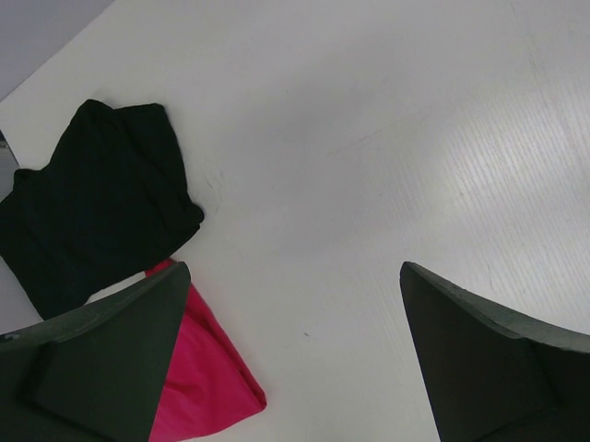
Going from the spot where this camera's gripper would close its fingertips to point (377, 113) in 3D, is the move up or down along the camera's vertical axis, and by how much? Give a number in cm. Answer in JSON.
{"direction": "up", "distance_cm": 12.2}

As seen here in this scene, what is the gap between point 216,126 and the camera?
1.281 feet

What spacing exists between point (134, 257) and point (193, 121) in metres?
0.170

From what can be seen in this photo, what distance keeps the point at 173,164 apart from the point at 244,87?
11.6cm

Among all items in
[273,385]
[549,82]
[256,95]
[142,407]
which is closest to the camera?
[142,407]

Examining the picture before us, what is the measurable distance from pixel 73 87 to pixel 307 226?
33.5cm

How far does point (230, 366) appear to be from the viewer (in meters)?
0.434

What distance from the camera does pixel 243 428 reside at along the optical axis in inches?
18.95

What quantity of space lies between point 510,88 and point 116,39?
16.02 inches

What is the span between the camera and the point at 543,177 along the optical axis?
1.002 feet

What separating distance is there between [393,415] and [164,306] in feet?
1.220

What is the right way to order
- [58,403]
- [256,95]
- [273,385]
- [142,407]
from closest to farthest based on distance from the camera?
[58,403]
[142,407]
[256,95]
[273,385]

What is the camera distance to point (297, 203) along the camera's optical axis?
38.2cm

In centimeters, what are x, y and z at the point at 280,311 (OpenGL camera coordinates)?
(-1.9, -9.8, -42.0)

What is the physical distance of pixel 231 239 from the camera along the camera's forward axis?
16.45 inches

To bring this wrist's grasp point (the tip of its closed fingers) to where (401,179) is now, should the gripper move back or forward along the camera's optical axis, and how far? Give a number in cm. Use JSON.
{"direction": "forward", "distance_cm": 19.3}

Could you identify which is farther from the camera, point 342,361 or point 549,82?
point 342,361

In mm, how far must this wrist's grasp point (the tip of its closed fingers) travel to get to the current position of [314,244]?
238

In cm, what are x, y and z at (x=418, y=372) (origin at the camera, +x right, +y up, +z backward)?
(13.0, -15.5, -38.3)

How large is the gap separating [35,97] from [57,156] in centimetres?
9.9

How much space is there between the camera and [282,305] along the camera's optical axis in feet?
1.368

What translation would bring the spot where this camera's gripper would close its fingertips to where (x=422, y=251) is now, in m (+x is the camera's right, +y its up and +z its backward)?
(0.124, -0.007, -0.203)

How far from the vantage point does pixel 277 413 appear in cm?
45.6

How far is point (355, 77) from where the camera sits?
1.097 ft

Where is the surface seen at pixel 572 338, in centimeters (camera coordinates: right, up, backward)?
(5.5, -2.2, -7.2)

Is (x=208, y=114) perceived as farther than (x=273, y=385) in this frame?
No

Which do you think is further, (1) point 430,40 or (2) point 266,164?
(2) point 266,164
